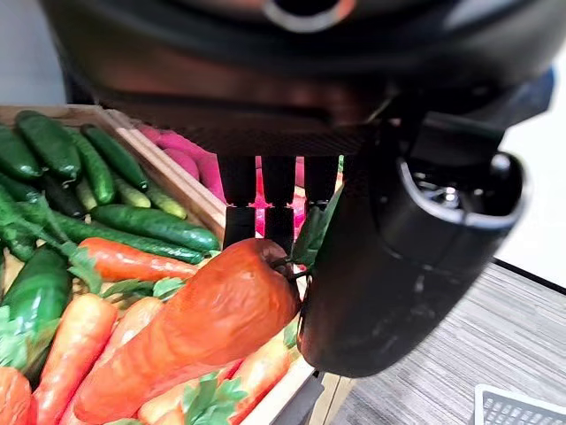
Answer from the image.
Q: Can you tell if the surface at column 430, row 274 is closer to the camera than the surface at column 278, row 16? (Y/N)
A: N
Q: Can you tell if the surface at column 132, row 316 is closer to the camera than the surface at column 185, row 266? (Y/N)
A: Y
Q: Can you tell if the surface at column 58, row 204 is closer to the camera than the surface at column 253, row 292? (Y/N)
A: N
Q: how far is it the surface at column 107, row 272 to the surface at column 58, row 204
Give it in cm.
A: 13.8 centimetres
Q: In this picture, how far from the camera is the surface at column 107, row 272? Give it in cm.
A: 28.0 centimetres
Q: Distance from the surface at column 430, row 274 to the surface at column 278, row 16? Give it in cm.
A: 5.8 centimetres
Q: How distant is the surface at column 253, row 292 from the surface at column 185, row 266? Give it in cm.
A: 26.8 centimetres
